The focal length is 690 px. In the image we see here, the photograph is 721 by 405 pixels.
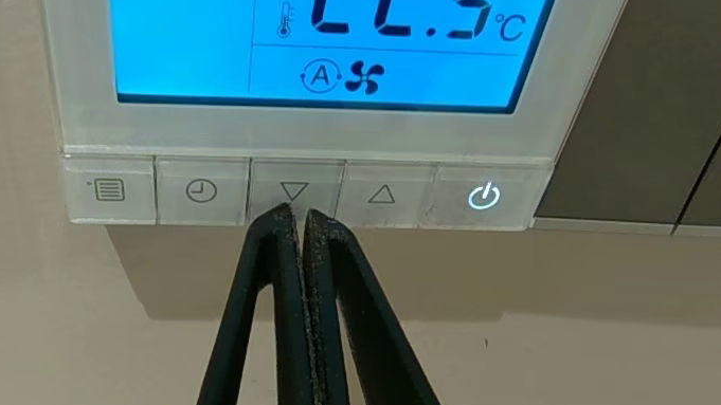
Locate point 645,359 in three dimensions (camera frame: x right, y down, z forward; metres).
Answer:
(0.075, 0.043, 0.197)

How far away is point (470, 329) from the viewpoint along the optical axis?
0.18 metres

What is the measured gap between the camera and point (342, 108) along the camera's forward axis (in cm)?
11.5

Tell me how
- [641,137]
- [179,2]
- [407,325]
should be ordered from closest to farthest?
[179,2] < [641,137] < [407,325]

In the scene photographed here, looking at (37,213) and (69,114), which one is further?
(37,213)

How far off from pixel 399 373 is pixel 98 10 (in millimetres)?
67

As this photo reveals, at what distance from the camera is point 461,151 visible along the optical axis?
12.4 cm

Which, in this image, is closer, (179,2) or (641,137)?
(179,2)

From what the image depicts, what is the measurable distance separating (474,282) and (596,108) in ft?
0.18

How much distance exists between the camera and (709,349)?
19.8 centimetres

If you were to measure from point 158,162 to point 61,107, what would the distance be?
1.8 cm

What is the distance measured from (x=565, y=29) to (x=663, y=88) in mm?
24

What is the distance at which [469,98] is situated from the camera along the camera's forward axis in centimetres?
11.8

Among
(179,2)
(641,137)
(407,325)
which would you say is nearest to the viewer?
(179,2)

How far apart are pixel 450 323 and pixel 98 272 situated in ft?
0.28

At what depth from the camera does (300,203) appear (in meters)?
0.12

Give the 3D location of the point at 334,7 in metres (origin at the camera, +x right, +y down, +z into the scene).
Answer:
(-0.004, -0.029, 0.105)

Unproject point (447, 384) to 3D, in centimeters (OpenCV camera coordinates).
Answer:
(2.3, 5.0, 19.1)

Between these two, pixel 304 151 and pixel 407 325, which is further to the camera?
pixel 407 325

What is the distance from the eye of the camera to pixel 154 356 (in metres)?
0.17

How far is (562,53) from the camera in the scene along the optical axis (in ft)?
0.38

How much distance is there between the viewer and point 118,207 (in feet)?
0.39
